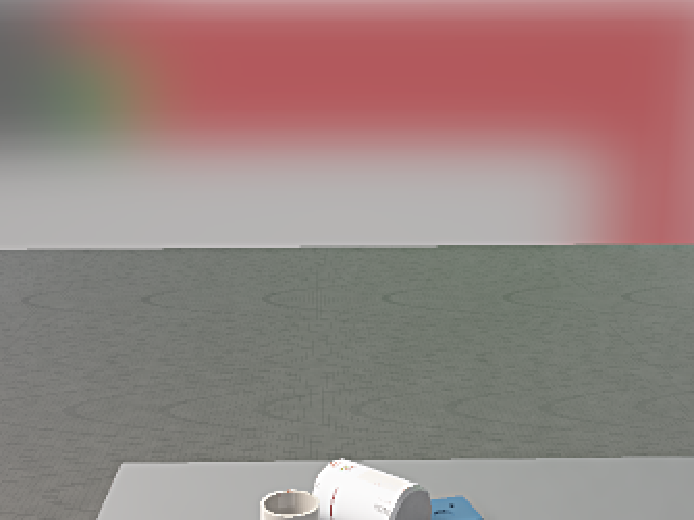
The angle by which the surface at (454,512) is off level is 2 deg.
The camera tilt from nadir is 78 deg.
